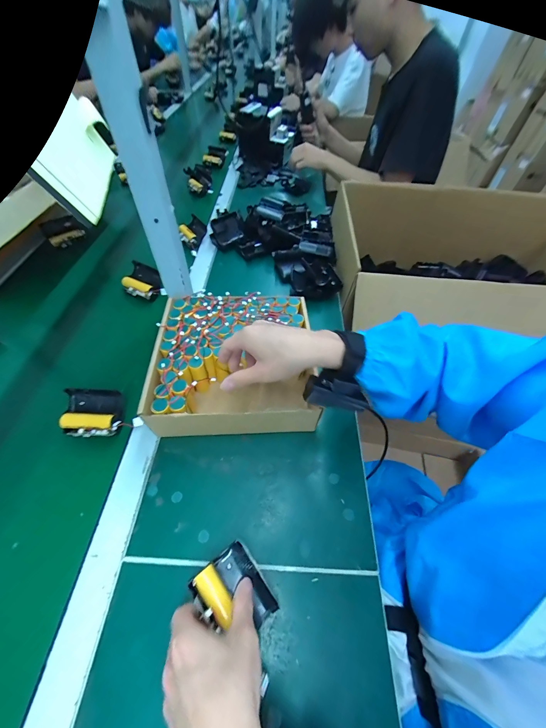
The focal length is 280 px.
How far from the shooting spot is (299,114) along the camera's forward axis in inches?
39.20

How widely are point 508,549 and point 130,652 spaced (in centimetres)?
36.7

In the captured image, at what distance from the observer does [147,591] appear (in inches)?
12.24

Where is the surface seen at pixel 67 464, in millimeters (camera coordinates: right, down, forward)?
(-316, 155, 431)

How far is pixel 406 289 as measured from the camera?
51.5 cm

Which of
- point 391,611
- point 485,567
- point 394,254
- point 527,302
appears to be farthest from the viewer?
point 394,254

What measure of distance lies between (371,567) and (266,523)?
0.133 meters

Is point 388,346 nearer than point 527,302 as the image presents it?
Yes

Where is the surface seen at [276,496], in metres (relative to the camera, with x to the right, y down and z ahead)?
(0.004, 0.176, 0.370)

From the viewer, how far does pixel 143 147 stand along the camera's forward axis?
349 millimetres

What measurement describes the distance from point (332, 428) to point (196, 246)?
1.892 feet

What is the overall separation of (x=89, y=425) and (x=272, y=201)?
2.516 ft

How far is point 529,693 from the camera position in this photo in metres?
0.184

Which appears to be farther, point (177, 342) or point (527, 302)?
point (527, 302)

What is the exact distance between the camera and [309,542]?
1.124 feet

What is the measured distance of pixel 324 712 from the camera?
258 mm

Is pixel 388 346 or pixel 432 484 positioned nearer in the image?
pixel 388 346

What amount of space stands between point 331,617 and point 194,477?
221 mm

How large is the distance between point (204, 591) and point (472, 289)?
59.6 centimetres

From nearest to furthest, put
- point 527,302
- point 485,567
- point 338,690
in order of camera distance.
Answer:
1. point 485,567
2. point 338,690
3. point 527,302

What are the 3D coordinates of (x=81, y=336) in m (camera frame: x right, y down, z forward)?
(-0.381, -0.056, 0.556)

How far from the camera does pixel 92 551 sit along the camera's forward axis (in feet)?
1.069

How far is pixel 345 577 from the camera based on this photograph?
32.2 cm
